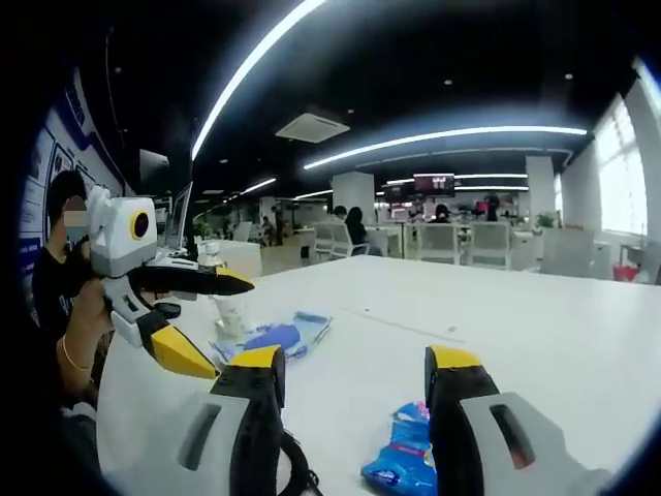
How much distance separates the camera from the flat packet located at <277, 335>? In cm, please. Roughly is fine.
About 36 centimeters.
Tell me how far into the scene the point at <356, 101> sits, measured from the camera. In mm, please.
It's 2669 millimeters away.
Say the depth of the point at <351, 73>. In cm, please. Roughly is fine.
That's 198 centimeters.
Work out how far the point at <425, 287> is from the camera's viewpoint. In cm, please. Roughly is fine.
Maybe 64 centimeters.
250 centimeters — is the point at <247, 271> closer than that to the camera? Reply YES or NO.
YES
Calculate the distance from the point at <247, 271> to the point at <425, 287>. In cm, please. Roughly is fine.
My estimate is 179 centimeters.
